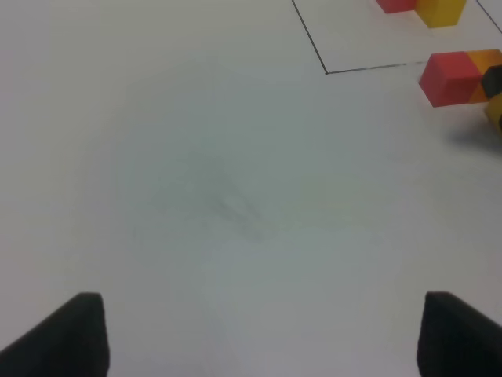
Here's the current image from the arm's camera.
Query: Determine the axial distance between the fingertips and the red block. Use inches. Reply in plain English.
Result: Looking down the gripper's axis, the fingertips are behind the red block by 11.4 inches.
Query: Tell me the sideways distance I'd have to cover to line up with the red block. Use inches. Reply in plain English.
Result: Laterally, the red block lies away from the gripper tips by 6.1 inches right.
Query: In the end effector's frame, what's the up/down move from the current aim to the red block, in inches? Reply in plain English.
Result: In the wrist camera image, the vertical offset of the red block from the gripper's pointing line is 0.3 inches up.
